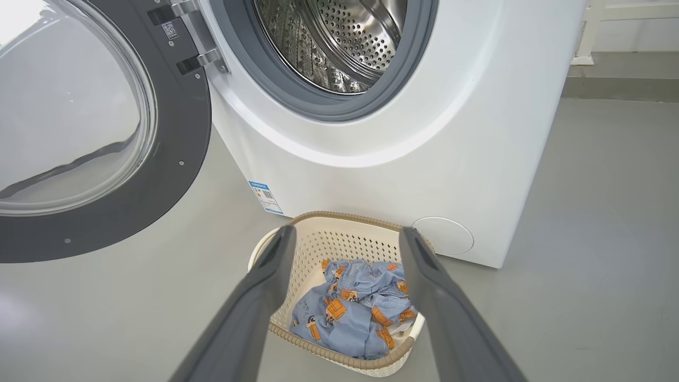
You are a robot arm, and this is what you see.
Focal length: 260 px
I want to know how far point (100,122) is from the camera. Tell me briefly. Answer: Roughly 35.4cm.
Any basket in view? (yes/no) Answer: Yes
